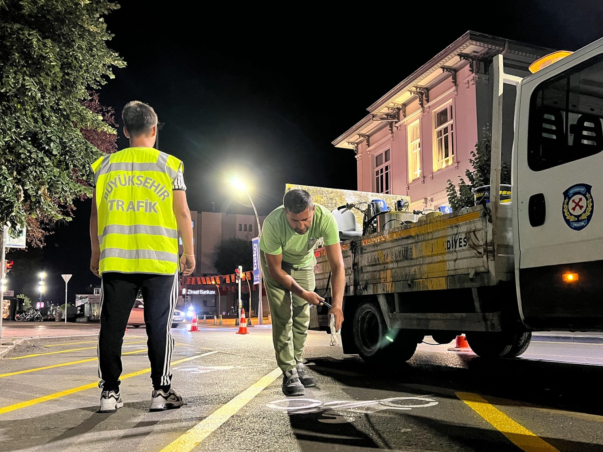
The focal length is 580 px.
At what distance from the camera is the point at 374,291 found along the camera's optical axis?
270 inches

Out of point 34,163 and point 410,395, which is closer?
point 410,395

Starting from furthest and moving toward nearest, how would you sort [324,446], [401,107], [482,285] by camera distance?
[401,107], [482,285], [324,446]

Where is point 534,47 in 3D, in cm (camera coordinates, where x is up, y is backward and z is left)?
(694, -2243, -904)

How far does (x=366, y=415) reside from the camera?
396 cm

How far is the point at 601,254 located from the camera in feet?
13.9

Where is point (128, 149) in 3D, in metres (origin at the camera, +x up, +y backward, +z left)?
(0.55, -4.23, 1.24)

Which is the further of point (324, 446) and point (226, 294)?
point (226, 294)

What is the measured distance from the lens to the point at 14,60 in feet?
30.3

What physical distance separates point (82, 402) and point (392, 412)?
2440mm

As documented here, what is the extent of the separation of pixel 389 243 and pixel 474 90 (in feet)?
56.5

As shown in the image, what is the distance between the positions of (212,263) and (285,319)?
225 ft

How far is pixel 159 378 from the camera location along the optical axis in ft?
13.7

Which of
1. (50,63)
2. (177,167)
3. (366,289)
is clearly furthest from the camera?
(50,63)

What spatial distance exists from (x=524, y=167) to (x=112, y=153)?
3.41m

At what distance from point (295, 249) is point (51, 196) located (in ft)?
27.1

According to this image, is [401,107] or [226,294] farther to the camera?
[226,294]

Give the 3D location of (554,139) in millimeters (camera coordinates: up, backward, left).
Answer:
(729, -4865, -2126)

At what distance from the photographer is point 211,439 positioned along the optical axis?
11.0 ft

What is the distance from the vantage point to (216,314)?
62.9 meters

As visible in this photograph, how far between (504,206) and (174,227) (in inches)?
114

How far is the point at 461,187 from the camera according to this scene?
19115mm

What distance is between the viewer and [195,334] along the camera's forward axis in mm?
19097
